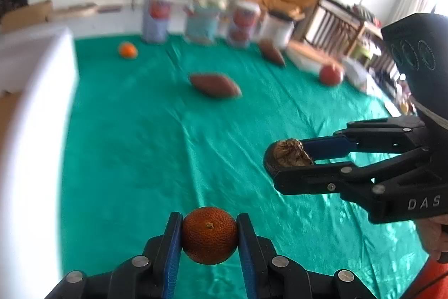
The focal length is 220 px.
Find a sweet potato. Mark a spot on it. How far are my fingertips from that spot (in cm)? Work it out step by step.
Where the fingertips would meet: at (207, 220), depth ≈ 13.1 cm
Sweet potato: at (214, 86), depth ≈ 33.1 cm
Ahead = object depth - fingertip depth = 33.1 - 13.1 = 20.0 cm
Right of the fingertips ≈ 1.1 cm
Down from the fingertips ≈ -15.4 cm
Total distance = √(ahead² + right² + down²) = √(20.0² + 1.1² + (-15.4)²) = 25.3 cm
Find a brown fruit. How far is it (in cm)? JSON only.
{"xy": [291, 154], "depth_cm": 16.2}
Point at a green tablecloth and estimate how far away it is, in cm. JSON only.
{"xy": [146, 148], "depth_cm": 26.6}
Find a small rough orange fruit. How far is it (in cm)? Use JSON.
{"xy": [210, 235], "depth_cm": 10.5}
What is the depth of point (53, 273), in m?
0.154
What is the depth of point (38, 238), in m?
0.144
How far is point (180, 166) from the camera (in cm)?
26.1
